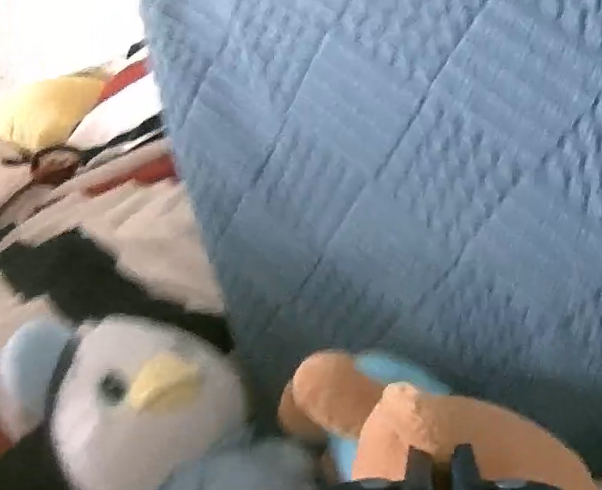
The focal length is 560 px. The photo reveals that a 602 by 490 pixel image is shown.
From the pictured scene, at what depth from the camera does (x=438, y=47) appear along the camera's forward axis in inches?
9.65

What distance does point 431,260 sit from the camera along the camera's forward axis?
0.300 m

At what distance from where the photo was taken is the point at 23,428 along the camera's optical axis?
1.159 feet

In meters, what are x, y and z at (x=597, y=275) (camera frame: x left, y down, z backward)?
(-0.137, 0.012, -0.241)

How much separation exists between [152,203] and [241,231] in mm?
191

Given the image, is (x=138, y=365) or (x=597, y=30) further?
(x=138, y=365)

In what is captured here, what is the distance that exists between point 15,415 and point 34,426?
1.7cm

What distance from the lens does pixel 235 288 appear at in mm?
410

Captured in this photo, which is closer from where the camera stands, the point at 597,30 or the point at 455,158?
the point at 597,30

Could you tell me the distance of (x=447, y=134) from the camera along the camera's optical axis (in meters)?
0.261

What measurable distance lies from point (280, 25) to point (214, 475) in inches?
9.76

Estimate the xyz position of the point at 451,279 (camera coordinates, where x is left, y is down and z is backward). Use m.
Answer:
(-0.080, 0.018, -0.297)

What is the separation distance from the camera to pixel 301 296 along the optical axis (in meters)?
0.375

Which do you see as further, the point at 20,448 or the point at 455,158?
the point at 20,448

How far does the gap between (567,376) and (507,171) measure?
11.8cm

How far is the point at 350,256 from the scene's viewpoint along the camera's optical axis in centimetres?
33.5

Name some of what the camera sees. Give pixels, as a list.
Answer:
- bear [464,430]

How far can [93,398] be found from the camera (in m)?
0.306
